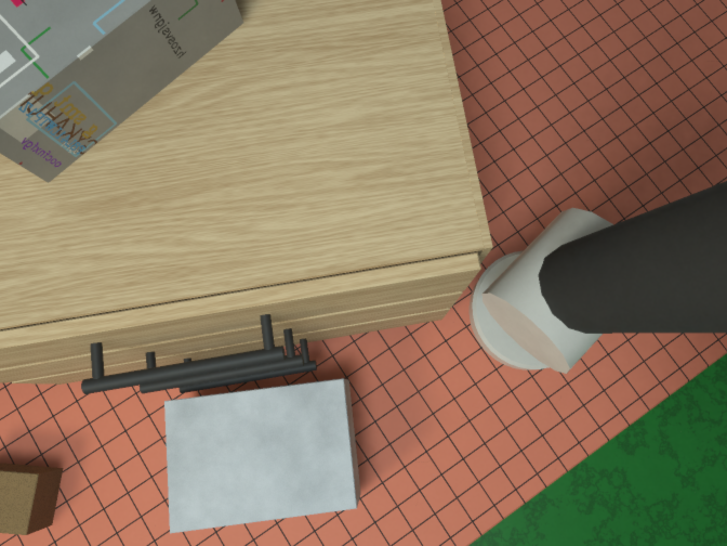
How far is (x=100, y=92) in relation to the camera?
37.7cm

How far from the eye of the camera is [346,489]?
0.564 meters

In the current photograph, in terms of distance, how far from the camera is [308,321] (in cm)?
50.3

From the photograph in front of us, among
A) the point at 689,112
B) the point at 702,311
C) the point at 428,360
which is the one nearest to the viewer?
the point at 702,311

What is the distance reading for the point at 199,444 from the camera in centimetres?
57.9

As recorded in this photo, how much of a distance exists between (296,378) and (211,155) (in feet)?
1.103

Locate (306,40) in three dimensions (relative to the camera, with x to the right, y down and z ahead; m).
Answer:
(-0.041, -0.168, 0.421)

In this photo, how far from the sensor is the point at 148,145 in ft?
1.343

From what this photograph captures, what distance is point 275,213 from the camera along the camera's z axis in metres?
0.396

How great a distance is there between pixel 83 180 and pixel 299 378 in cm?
34.5

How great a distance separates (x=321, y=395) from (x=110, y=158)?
298 mm

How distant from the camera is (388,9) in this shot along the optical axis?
0.424m

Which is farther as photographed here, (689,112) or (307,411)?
(689,112)

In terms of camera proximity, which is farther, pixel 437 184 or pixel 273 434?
pixel 273 434

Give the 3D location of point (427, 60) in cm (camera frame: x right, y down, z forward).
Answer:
(4.7, -15.4, 41.5)

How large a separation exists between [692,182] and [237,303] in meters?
0.600

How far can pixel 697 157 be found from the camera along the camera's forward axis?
70.7cm
